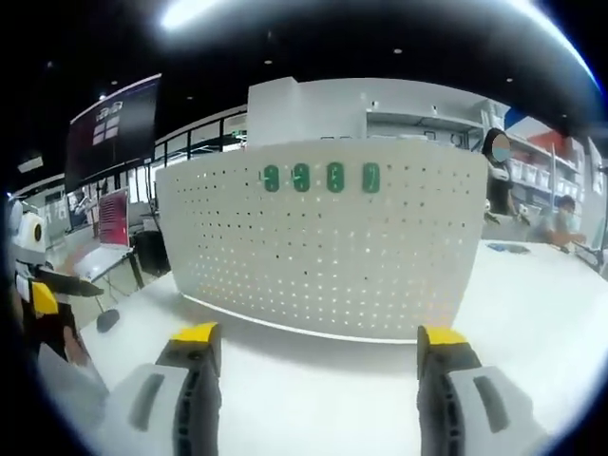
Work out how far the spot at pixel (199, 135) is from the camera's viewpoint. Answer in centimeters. Roughly 370.3 cm from the viewpoint.
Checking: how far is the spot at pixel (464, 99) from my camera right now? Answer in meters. It's about 1.827 m away.
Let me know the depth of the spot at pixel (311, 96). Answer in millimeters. That's 2445 mm.
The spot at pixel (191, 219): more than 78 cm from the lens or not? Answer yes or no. no
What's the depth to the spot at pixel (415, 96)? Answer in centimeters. It's 206.3 cm away.
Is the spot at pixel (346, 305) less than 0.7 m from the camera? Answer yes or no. yes
